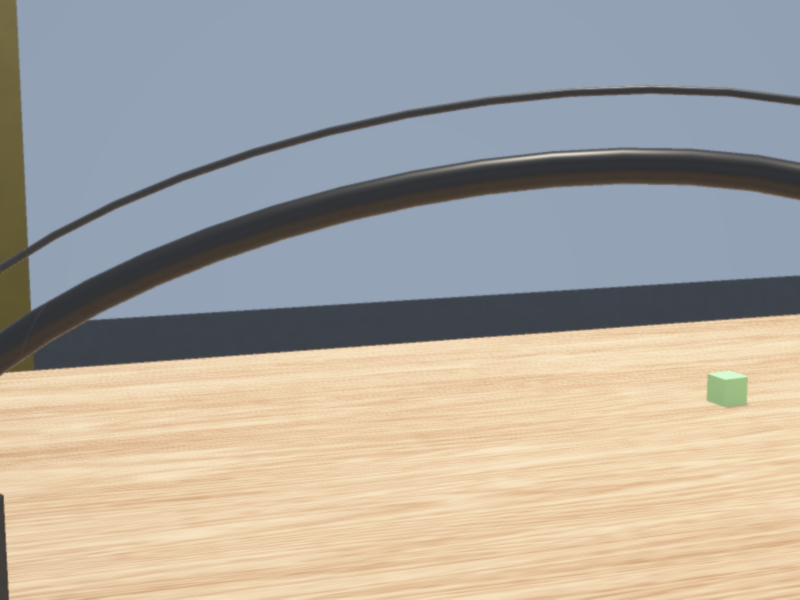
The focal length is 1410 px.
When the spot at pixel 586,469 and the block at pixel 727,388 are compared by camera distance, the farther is the block at pixel 727,388.
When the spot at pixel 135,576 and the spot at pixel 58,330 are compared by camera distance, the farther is the spot at pixel 135,576.
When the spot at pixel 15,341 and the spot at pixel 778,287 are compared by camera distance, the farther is the spot at pixel 778,287.
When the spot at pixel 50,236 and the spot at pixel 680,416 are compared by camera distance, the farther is the spot at pixel 680,416.
